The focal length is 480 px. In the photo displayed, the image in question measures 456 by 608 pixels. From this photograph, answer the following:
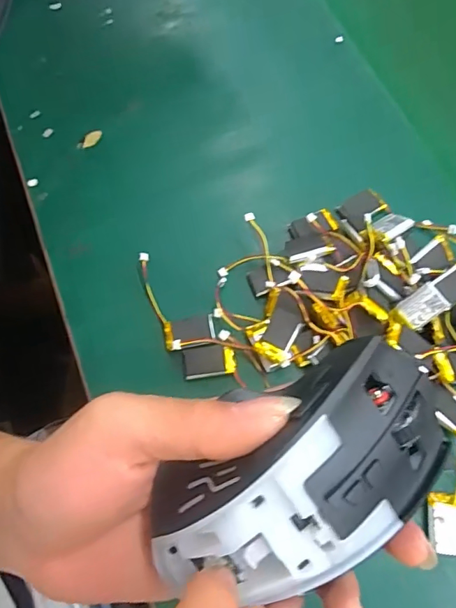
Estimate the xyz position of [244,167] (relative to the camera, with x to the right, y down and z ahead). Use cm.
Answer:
(1.4, -10.7, 37.4)

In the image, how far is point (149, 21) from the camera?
17.24 inches

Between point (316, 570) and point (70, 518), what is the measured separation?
0.272 ft

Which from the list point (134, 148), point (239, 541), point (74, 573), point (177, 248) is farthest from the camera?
point (134, 148)

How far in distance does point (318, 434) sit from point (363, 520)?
0.03 meters

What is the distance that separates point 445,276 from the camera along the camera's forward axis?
0.30 m

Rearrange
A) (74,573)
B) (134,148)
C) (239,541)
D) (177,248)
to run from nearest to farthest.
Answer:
(239,541) < (74,573) < (177,248) < (134,148)

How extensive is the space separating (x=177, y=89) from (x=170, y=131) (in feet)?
0.15

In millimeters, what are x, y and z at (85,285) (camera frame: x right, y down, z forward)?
(-99, -13, 340)

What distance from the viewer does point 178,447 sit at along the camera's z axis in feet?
0.50

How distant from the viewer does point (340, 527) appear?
150 millimetres

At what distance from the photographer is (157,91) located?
414 millimetres

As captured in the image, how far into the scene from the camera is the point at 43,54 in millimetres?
423

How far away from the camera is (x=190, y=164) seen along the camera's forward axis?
0.38 metres

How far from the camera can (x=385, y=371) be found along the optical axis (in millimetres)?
167

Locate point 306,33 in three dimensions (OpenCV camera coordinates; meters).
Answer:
(0.071, -0.238, 0.418)

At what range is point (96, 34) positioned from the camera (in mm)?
436

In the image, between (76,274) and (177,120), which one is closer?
(76,274)

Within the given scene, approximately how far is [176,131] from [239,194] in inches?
3.37

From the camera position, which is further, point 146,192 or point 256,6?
point 256,6

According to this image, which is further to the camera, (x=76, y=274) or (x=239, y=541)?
(x=76, y=274)

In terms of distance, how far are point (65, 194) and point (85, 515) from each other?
271 millimetres

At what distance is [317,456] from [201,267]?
0.21 metres
